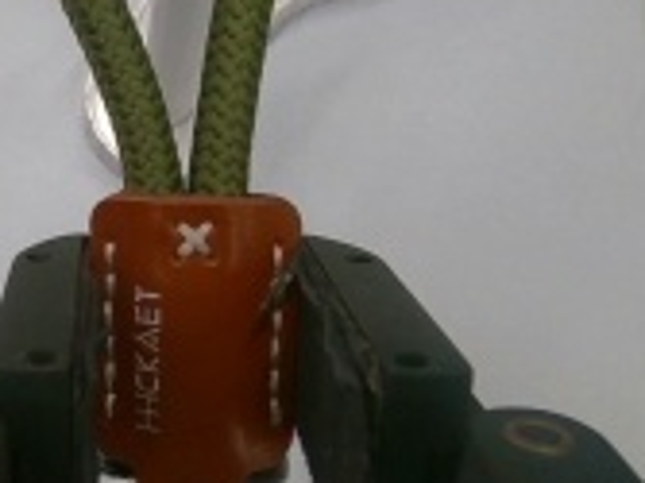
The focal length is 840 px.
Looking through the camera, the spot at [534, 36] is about 0.362 m away.
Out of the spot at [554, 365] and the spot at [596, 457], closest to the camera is the spot at [596, 457].
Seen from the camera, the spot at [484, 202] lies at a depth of 0.340 m.
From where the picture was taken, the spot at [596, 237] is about 0.349 m away.
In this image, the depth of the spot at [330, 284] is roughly 0.098 m.
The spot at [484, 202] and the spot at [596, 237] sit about 0.045 m from each other.
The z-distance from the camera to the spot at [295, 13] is 0.337 m.
